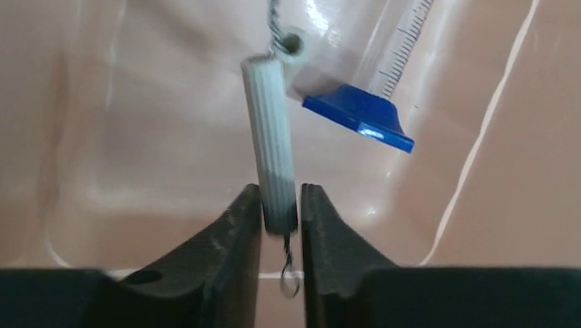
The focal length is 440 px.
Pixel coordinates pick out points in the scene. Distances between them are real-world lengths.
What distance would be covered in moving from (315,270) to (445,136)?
0.179 meters

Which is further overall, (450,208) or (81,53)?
(450,208)

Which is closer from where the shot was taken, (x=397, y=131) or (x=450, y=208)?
(x=397, y=131)

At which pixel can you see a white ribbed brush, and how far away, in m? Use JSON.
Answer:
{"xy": [271, 123], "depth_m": 0.116}

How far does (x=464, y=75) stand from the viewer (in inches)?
8.89

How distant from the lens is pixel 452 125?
23.1cm

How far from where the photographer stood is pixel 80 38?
175 mm

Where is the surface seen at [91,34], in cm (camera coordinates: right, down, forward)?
(-8.0, -5.2, 17.6)

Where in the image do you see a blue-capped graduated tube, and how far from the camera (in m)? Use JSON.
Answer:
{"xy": [360, 114], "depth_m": 0.184}

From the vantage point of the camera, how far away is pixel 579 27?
0.174 meters

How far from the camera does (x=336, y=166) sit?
24.1cm

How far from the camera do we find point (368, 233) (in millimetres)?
266

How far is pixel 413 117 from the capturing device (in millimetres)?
245

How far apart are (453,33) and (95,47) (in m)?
0.176

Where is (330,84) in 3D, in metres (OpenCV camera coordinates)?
(0.020, -0.040, 0.217)

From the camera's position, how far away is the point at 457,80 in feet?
0.754

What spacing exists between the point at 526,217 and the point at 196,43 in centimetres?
16.2

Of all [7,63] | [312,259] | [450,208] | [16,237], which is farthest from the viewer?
[450,208]

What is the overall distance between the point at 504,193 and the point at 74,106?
19.3 centimetres
